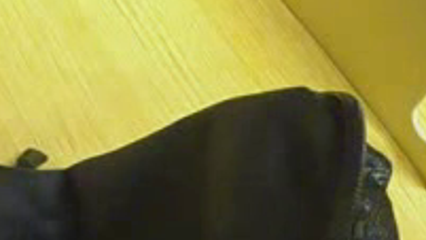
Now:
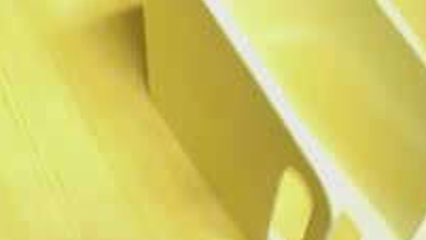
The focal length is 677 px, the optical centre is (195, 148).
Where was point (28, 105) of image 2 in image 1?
out of view
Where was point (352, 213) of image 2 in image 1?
out of view
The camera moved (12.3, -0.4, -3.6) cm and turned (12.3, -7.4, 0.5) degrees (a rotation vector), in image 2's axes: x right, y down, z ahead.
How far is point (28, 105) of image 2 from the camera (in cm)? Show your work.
In image 1: out of view, so can't triangulate
Depth by eye ≈ 47.6 cm
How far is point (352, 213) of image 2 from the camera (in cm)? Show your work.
In image 1: out of view, so can't triangulate
Depth by eye ≈ 42.4 cm
